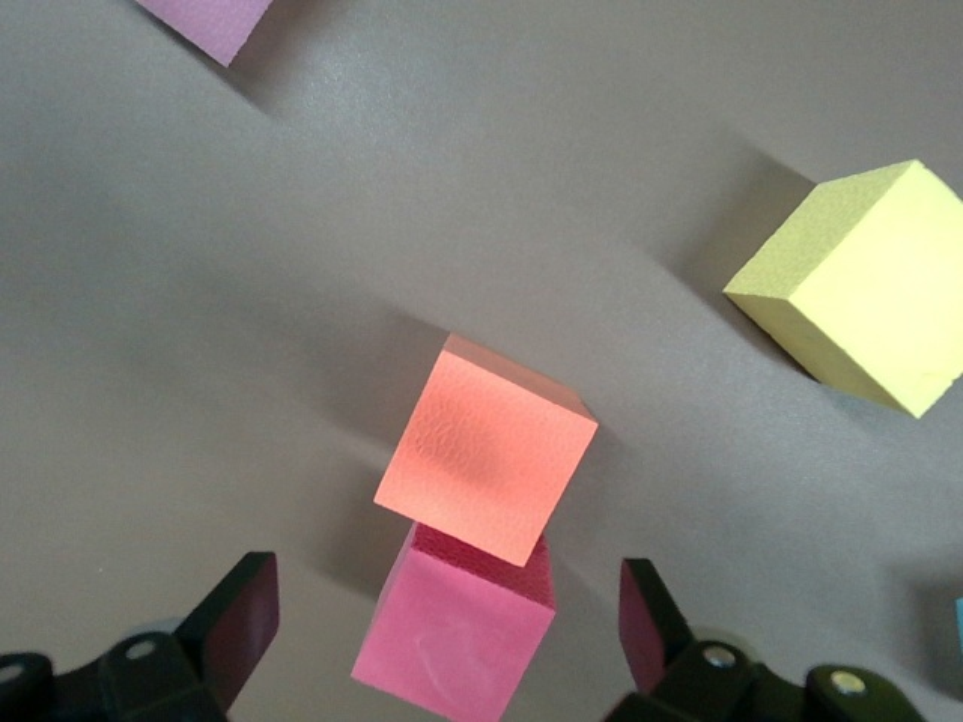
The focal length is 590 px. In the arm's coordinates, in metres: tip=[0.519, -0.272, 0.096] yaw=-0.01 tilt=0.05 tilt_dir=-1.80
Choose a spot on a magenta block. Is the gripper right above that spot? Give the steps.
Magenta block: pixel (462, 617)
Where the gripper would land: (458, 526)
Gap right in the image ~ -0.001 m
Gap up in the image ~ -0.038 m
Image right, in the arm's axes = (cos(yaw), sin(yaw)) = (cos(-0.01), sin(-0.01)) = (1.000, -0.010)
Image up, in the arm's axes = (-sin(yaw), cos(yaw)) = (0.010, 1.000)
Move = gap right * image right + gap up * image up = -0.001 * (1.000, -0.010) + (-0.038) * (0.010, 1.000) = (-0.001, -0.038) m
New position = tip + move = (0.519, -0.272) + (-0.001, -0.038) = (0.518, -0.310) m
Length of the move = sqrt((-0.001)**2 + (-0.038)**2) = 0.038 m
Lined up (within 0.02 m)? 0.038 >= 0.02, so no
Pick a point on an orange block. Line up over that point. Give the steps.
Orange block: pixel (497, 436)
Where the gripper would land: (458, 526)
Gap right in the image ~ 0.015 m
Gap up in the image ~ 0.032 m
Image right, in the arm's axes = (cos(yaw), sin(yaw)) = (cos(-0.01), sin(-0.01)) = (1.000, -0.010)
Image up, in the arm's axes = (-sin(yaw), cos(yaw)) = (0.010, 1.000)
Move = gap right * image right + gap up * image up = 0.015 * (1.000, -0.010) + 0.032 * (0.010, 1.000) = (0.015, 0.032) m
New position = tip + move = (0.519, -0.272) + (0.015, 0.032) = (0.534, -0.240) m
Length of the move = sqrt(0.015**2 + 0.032**2) = 0.035 m
Already lined up (within 0.02 m)? 0.035 >= 0.02, so no
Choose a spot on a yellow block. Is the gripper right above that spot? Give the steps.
Yellow block: pixel (853, 285)
Where the gripper would land: (458, 526)
Gap right in the image ~ 0.134 m
Gap up in the image ~ 0.081 m
Image right, in the arm's axes = (cos(yaw), sin(yaw)) = (cos(-0.01), sin(-0.01)) = (1.000, -0.010)
Image up, in the arm's axes = (-sin(yaw), cos(yaw)) = (0.010, 1.000)
Move = gap right * image right + gap up * image up = 0.134 * (1.000, -0.010) + 0.081 * (0.010, 1.000) = (0.135, 0.080) m
New position = tip + move = (0.519, -0.272) + (0.135, 0.080) = (0.654, -0.192) m
Length of the move = sqrt(0.135**2 + 0.080**2) = 0.157 m
Lined up (within 0.02 m)? 0.157 >= 0.02, so no
